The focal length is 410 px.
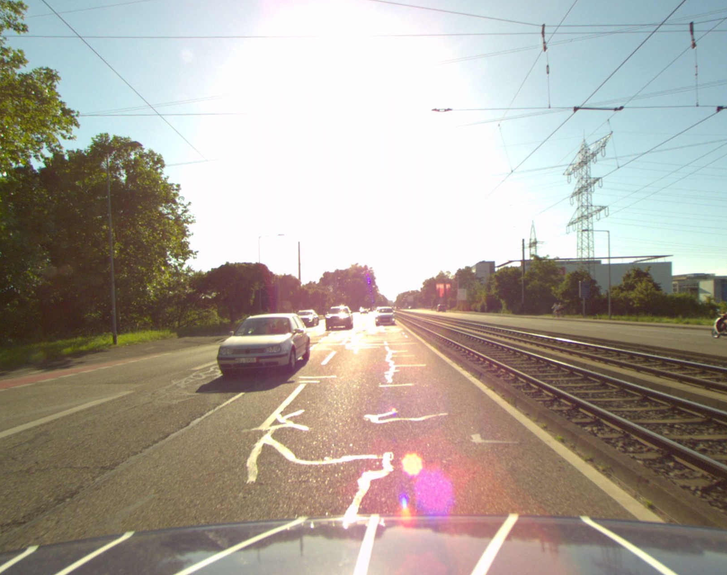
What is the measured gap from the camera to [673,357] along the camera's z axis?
36.8 ft

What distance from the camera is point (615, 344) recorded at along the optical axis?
14.4 m

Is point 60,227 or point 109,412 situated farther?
point 60,227

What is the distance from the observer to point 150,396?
8.29m

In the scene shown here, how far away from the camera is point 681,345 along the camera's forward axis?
46.9 ft

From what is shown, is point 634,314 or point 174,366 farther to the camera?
point 634,314

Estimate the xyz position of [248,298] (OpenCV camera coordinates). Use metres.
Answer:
(-10.22, 1.06, 36.86)

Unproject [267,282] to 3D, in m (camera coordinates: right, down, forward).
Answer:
(-8.45, -0.38, 36.67)

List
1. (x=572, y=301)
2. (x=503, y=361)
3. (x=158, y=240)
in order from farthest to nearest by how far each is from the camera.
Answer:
1. (x=572, y=301)
2. (x=158, y=240)
3. (x=503, y=361)

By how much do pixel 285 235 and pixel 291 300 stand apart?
17854 mm

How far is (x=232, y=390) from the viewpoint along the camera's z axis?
8.59 m

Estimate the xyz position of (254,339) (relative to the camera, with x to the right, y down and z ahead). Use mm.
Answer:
(-2937, 1424, 11134)

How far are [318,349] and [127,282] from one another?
1121 cm

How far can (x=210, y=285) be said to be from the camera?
34.4 m

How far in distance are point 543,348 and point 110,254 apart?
21264 millimetres

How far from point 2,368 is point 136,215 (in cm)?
1076

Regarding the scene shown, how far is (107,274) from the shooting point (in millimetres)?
21772

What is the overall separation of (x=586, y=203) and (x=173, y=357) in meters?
83.1

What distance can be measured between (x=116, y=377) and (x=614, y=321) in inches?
1320

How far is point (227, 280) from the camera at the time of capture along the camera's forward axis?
3422 centimetres

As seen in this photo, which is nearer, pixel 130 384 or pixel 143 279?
pixel 130 384

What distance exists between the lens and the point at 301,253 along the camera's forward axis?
6229 cm

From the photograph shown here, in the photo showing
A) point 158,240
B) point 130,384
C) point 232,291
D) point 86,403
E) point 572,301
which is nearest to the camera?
point 86,403
